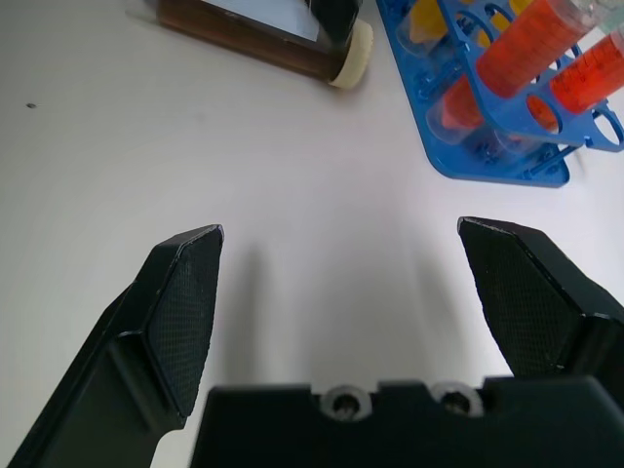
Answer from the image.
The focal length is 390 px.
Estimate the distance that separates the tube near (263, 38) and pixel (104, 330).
0.159 m
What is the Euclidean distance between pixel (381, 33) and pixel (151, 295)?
0.238 m
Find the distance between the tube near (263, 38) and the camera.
0.179 m
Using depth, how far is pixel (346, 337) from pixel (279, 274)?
0.035 m
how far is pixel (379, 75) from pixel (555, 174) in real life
0.144 m
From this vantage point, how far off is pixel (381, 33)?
0.246 m
